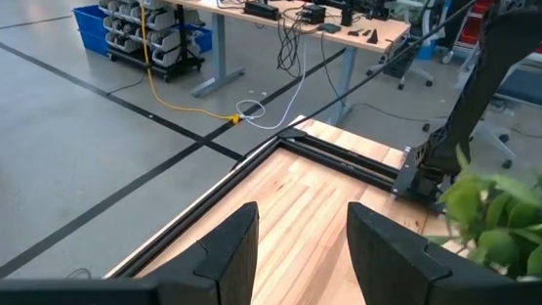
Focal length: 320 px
I'd like to know the vertical offset, gripper frame, from my fingers' line to the leafy plant. In centimetres, please. Answer in a sentence.
Moving 4.3 centimetres down aligns it.

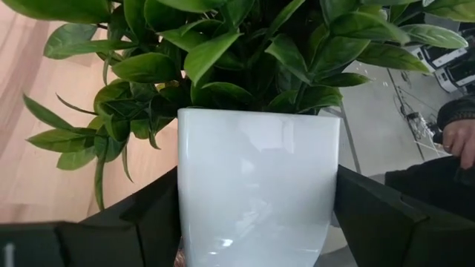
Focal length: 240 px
I'd like to know the vertical offset, gripper frame, from my fingers' line to the green leafy plant. In centimetres, please. Answer in a sentence.
Moving 5.0 centimetres up aligns it.

